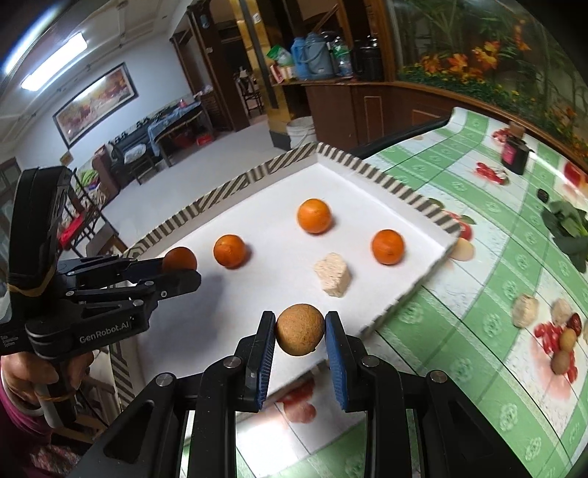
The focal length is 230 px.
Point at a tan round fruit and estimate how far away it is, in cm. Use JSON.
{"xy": [301, 324], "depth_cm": 11.2}
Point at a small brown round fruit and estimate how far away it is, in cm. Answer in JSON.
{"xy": [180, 257], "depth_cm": 17.1}
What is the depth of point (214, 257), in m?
0.236
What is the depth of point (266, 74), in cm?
150.4
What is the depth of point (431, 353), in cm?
13.9
